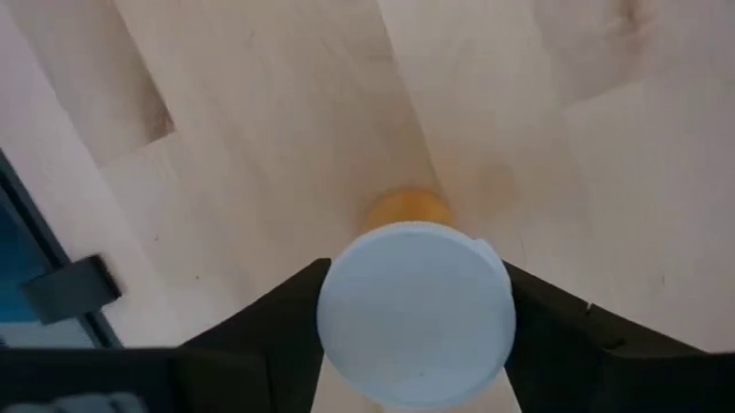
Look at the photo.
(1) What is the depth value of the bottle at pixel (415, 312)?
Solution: Approx. 8.2 cm.
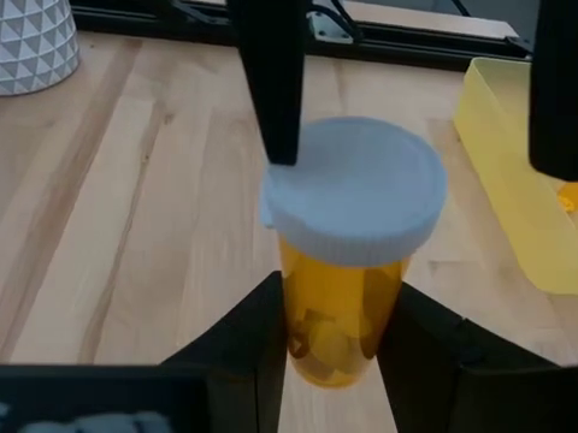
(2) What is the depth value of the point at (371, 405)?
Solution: Approx. 23.7 cm.
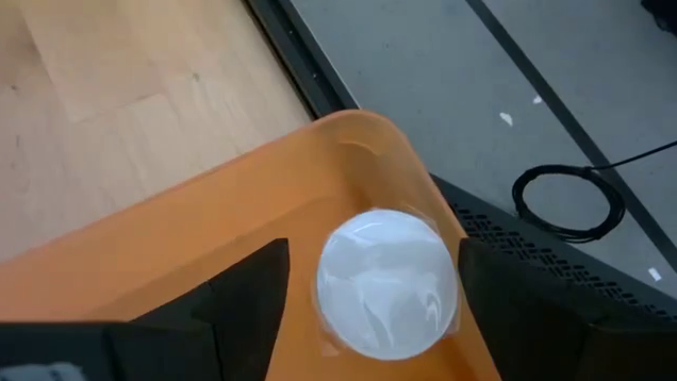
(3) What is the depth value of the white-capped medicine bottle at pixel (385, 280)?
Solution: Approx. 10.3 cm.
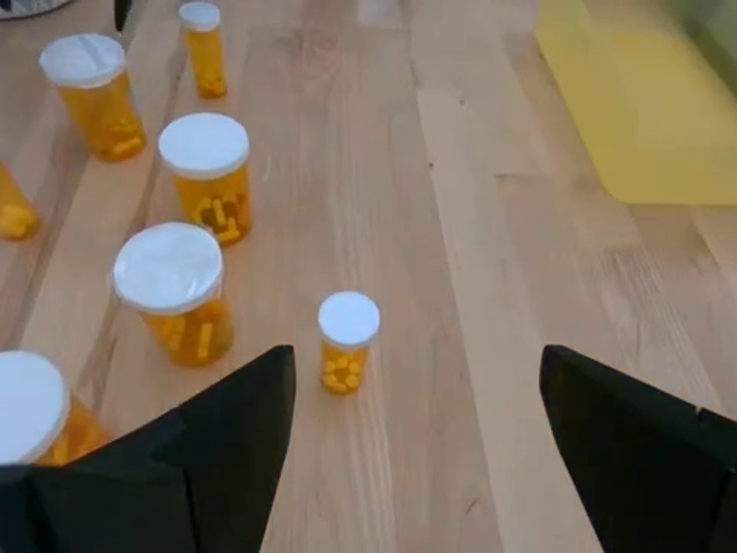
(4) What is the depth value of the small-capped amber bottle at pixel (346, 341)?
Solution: Approx. 20.5 cm.
